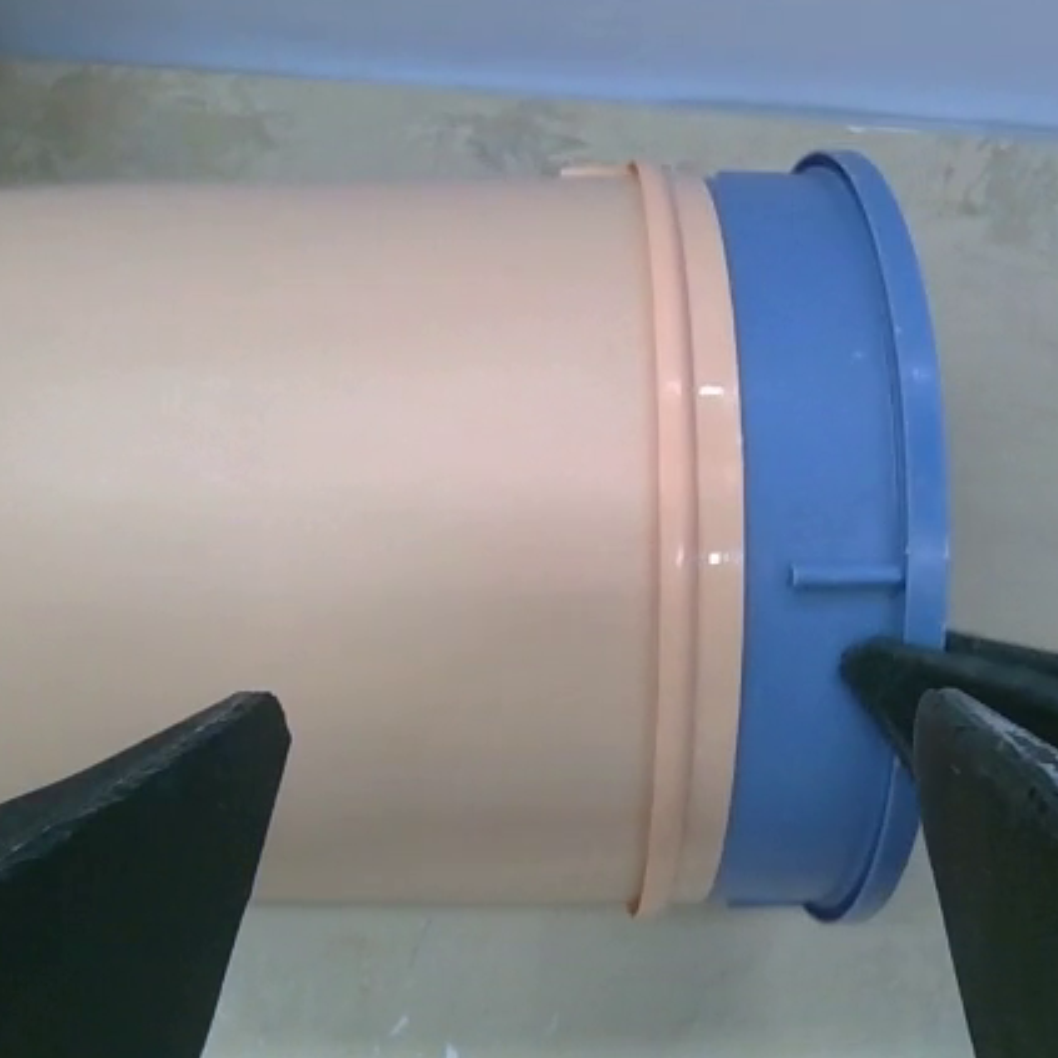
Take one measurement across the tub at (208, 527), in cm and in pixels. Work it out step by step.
True size: about 18.0 cm
Edges: (306, 188), (306, 899)
Size in pixels = 899 - 188 = 711 px
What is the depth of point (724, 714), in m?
0.249
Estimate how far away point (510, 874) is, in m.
0.277
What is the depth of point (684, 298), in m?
0.257
